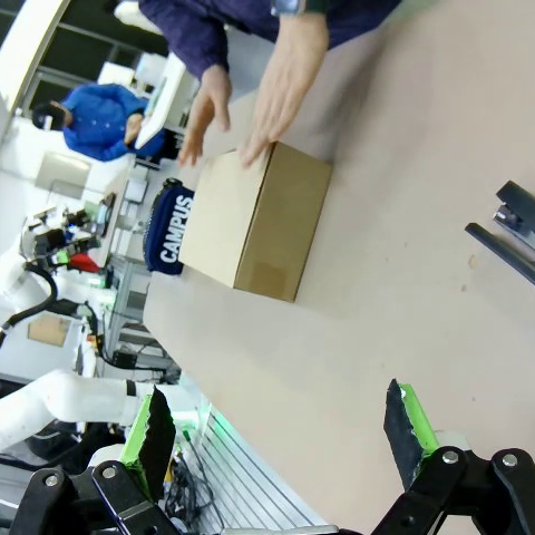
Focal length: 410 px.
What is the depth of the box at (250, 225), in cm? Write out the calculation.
Physical span ≈ 17.6 cm
Edges: (234, 286), (274, 144)
Span in pixels = √((274 - 234)² + (286 - 144)²) = 148 px
Distance from the camera = focal length · physical span / span in pixels = 410 · 17.6 / 148 = 48.8 cm
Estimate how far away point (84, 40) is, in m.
5.142
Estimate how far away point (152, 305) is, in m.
1.096
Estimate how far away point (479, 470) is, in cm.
10.4
